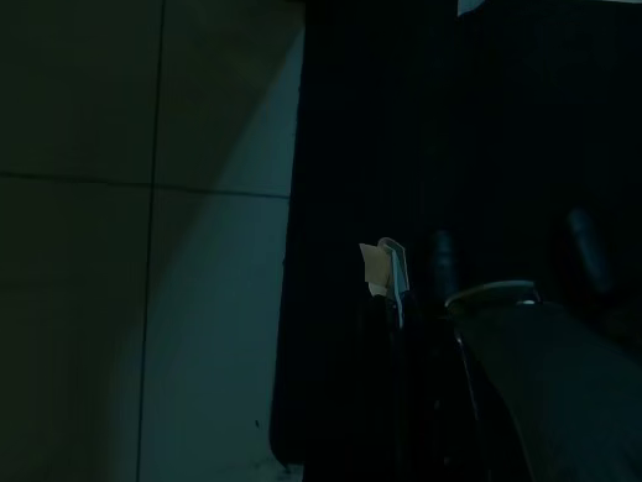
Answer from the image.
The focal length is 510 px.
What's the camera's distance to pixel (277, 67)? approximately 65.1 cm
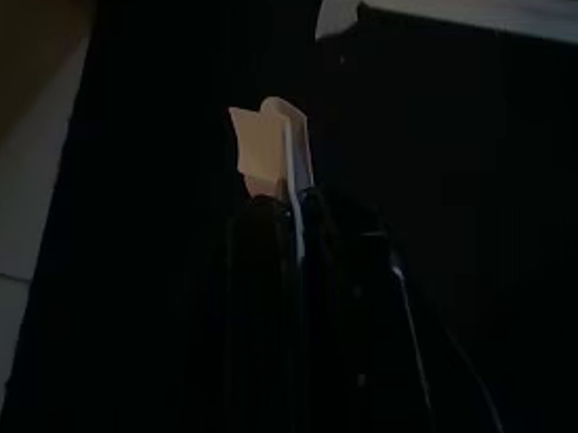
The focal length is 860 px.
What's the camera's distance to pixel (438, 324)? approximately 8.3 cm
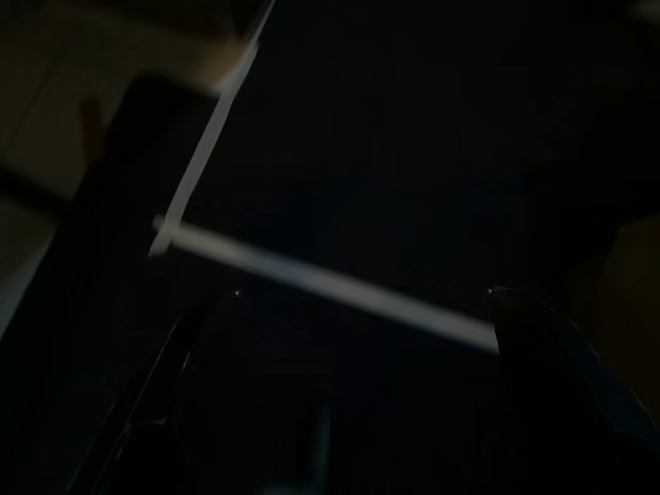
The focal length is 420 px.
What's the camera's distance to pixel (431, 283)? approximately 70.5 cm
